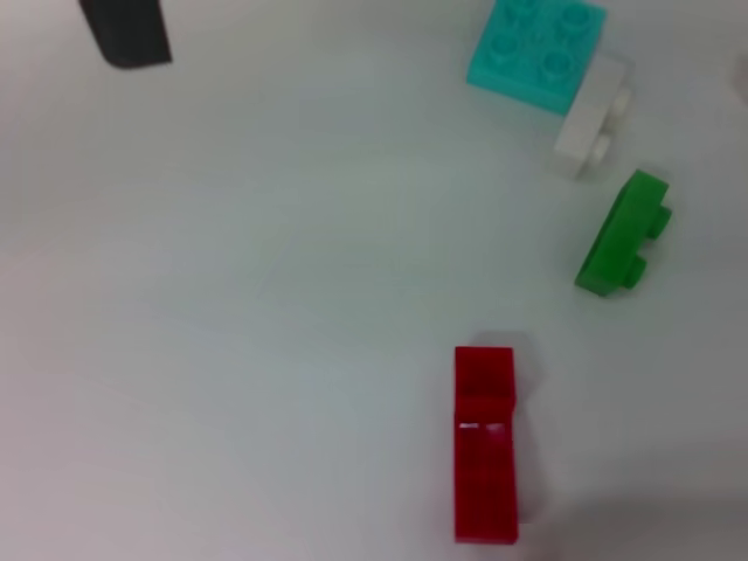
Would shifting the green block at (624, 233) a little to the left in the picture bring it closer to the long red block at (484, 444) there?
yes

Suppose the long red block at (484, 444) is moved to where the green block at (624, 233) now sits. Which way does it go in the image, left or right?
right

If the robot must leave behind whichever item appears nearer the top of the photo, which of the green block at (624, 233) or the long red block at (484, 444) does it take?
the long red block

